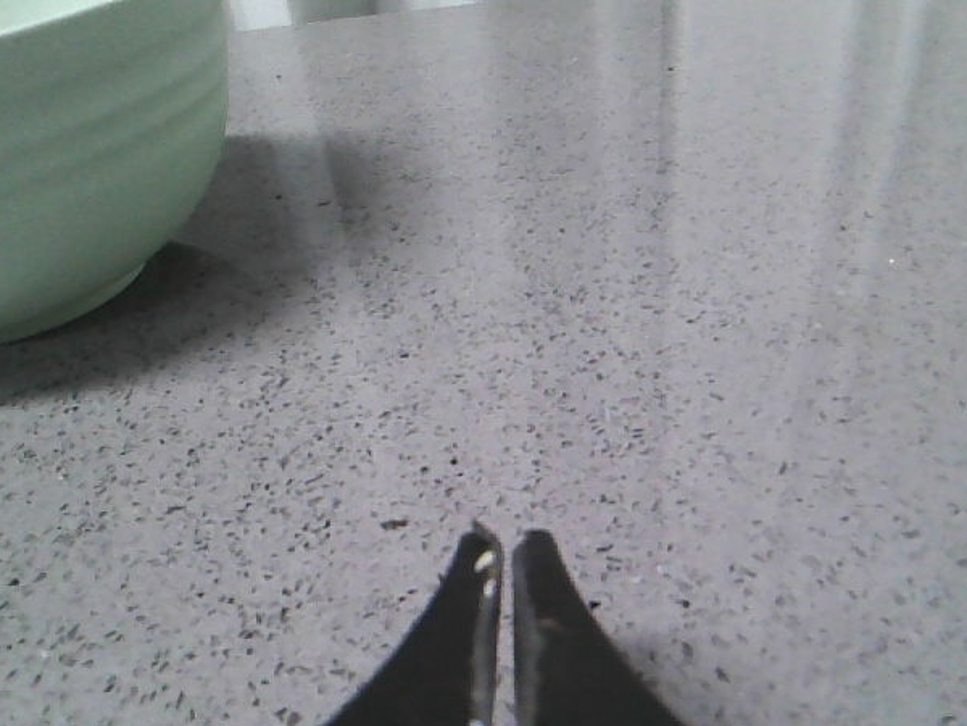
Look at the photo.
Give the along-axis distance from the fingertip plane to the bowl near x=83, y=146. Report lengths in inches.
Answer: 4.5 in
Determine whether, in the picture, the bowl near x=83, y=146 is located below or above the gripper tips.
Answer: above
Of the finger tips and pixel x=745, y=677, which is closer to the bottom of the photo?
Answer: pixel x=745, y=677
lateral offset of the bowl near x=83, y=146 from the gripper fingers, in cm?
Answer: left 10.8 cm
